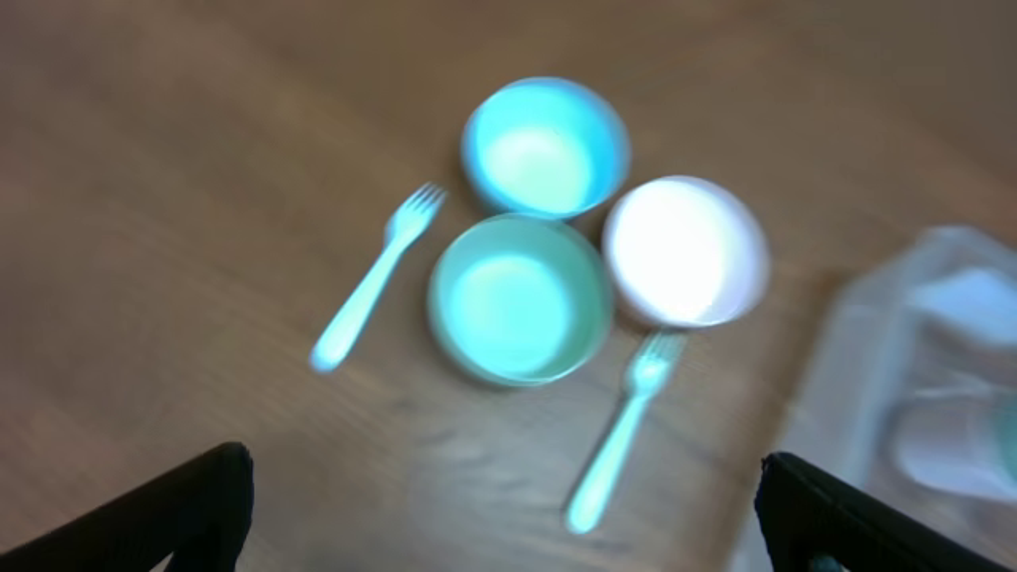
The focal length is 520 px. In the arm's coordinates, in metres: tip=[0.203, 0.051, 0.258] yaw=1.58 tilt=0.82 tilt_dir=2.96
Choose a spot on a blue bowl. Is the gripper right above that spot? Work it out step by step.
Blue bowl: pixel (545, 140)
Where the gripper would land: (430, 470)
Gap right in the picture: about 0.083 m
Gap up in the picture: about 0.269 m
Picture right, in the arm's axes = (cos(yaw), sin(yaw)) = (cos(1.58), sin(1.58)) = (-0.009, 1.000)
Picture up, in the arm's axes = (-sin(yaw), cos(yaw)) = (-1.000, -0.009)
Move = gap right * picture right + gap up * picture up = 0.083 * (-0.009, 1.000) + 0.269 * (-1.000, -0.009) = (-0.270, 0.081) m
Goal = tip + move = (0.203, 0.051) + (-0.270, 0.081) = (-0.067, 0.132) m
Distance to move = sqrt((-0.270)^2 + 0.081^2) = 0.282 m
Lined up (within 0.02 m)? 0.282 >= 0.02, so no
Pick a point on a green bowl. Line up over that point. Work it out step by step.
Green bowl: pixel (520, 304)
Where the gripper would land: (430, 470)
Gap right in the picture: about 0.061 m
Gap up in the picture: about 0.120 m
Picture right, in the arm's axes = (cos(yaw), sin(yaw)) = (cos(1.58), sin(1.58)) = (-0.009, 1.000)
Picture up, in the arm's axes = (-sin(yaw), cos(yaw)) = (-1.000, -0.009)
Move = gap right * picture right + gap up * picture up = 0.061 * (-0.009, 1.000) + 0.120 * (-1.000, -0.009) = (-0.121, 0.060) m
Goal = tip + move = (0.203, 0.051) + (-0.121, 0.060) = (0.082, 0.111) m
Distance to move = sqrt((-0.121)^2 + 0.060^2) = 0.135 m
Lined up before the move (within 0.02 m)? 0.135 >= 0.02, so no
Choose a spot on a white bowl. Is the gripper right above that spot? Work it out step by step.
White bowl: pixel (687, 255)
Where the gripper would land: (430, 470)
Gap right in the picture: about 0.202 m
Gap up in the picture: about 0.170 m
Picture right, in the arm's axes = (cos(yaw), sin(yaw)) = (cos(1.58), sin(1.58)) = (-0.009, 1.000)
Picture up, in the arm's axes = (-sin(yaw), cos(yaw)) = (-1.000, -0.009)
Move = gap right * picture right + gap up * picture up = 0.202 * (-0.009, 1.000) + 0.170 * (-1.000, -0.009) = (-0.172, 0.200) m
Goal = tip + move = (0.203, 0.051) + (-0.172, 0.200) = (0.031, 0.251) m
Distance to move = sqrt((-0.172)^2 + 0.200^2) = 0.264 m
Lined up (within 0.02 m)? 0.264 >= 0.02, so no
